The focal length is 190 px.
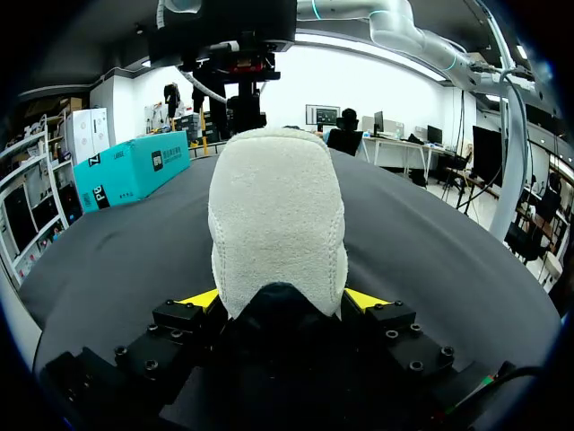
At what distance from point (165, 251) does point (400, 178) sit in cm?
54.0

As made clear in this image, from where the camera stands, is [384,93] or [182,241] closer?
[182,241]

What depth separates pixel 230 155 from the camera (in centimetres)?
8.0

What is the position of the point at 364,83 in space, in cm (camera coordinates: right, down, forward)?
(147.7, -256.1, 263.0)

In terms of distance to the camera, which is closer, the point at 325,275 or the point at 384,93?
the point at 325,275

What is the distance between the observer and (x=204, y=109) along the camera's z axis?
2182 mm

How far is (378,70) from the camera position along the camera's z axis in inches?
98.33

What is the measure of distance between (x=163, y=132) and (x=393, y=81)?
4.53 meters

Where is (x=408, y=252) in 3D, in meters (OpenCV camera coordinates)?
(0.135, 0.036, 0.175)

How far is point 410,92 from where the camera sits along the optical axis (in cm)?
269.6

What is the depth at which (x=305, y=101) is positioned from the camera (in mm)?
2747

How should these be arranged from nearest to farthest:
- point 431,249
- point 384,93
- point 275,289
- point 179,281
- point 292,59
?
1. point 275,289
2. point 179,281
3. point 431,249
4. point 292,59
5. point 384,93

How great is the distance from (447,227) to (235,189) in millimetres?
299

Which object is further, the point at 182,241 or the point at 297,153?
the point at 182,241

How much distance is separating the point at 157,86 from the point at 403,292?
13.503 ft

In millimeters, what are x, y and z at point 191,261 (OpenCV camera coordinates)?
(-99, 44, 180)

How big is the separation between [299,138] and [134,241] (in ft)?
0.89

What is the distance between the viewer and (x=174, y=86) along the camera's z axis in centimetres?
178.3

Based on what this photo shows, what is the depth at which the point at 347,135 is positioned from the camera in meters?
2.02

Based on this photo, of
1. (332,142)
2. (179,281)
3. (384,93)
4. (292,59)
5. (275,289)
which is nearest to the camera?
(275,289)

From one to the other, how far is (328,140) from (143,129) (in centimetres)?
330.2

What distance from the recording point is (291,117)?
2843mm

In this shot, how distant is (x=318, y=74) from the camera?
8.295 feet
